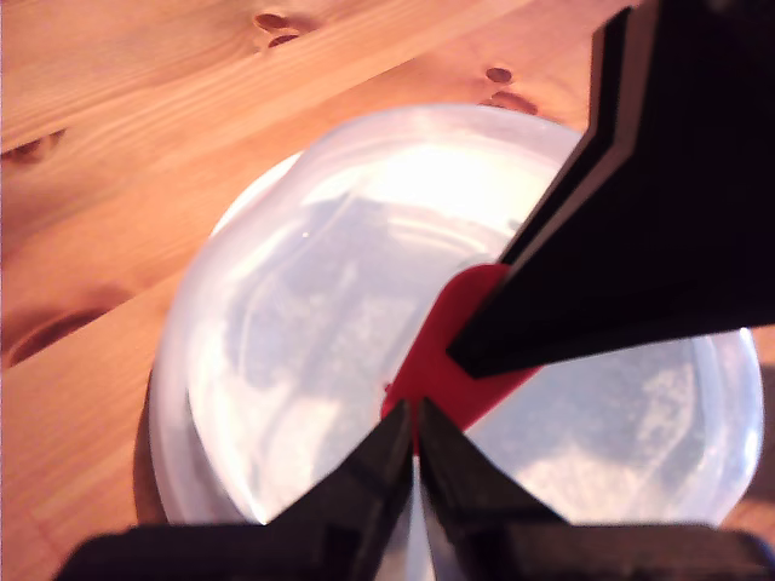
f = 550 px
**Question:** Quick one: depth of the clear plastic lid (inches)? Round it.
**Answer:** ~8 in

